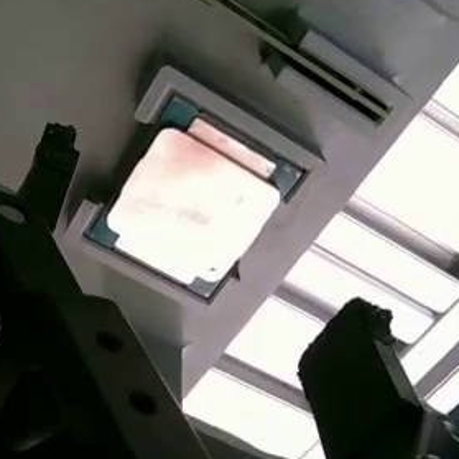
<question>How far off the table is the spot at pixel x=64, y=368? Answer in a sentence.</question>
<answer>Its height is 0.134 m.</answer>
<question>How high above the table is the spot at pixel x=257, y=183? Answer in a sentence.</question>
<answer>Its height is 0.019 m.</answer>
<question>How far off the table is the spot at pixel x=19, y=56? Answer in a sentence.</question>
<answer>It's 0.000 m up.</answer>
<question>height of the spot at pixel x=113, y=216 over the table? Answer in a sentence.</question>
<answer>It's 0.018 m up.</answer>
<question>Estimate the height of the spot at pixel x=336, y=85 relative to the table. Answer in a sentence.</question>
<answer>Its height is 0.029 m.</answer>
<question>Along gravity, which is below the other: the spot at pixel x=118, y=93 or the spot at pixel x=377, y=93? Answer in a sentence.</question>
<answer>The spot at pixel x=118, y=93 is lower.</answer>
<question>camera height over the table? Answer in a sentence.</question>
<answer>It's 0.197 m up.</answer>
